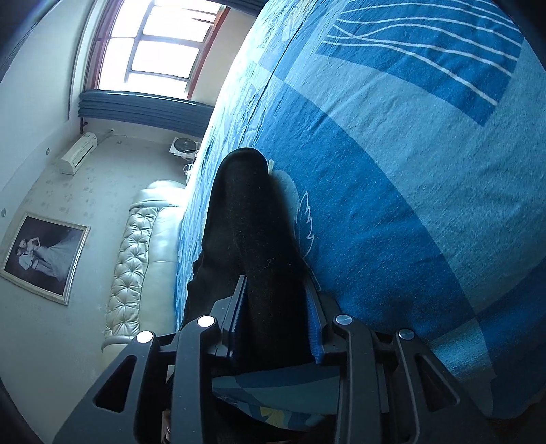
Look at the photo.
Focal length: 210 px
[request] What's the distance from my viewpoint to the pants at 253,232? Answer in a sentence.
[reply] The distance from the camera to the pants at 253,232 is 12 cm.
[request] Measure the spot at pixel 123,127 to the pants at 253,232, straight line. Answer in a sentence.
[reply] The vector from the spot at pixel 123,127 to the pants at 253,232 has a length of 368 cm.
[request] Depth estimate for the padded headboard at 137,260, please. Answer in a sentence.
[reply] The scene depth at the padded headboard at 137,260 is 138 cm.
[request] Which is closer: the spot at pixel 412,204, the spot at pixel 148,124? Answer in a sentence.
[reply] Of the spot at pixel 148,124 and the spot at pixel 412,204, the one nearer the lens is the spot at pixel 412,204.
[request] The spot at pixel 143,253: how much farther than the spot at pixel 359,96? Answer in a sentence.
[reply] The distance from the camera to the spot at pixel 143,253 exceeds that to the spot at pixel 359,96 by 134 cm.
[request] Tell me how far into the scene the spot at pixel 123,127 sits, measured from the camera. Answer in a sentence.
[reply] The camera sees the spot at pixel 123,127 at a depth of 239 cm.
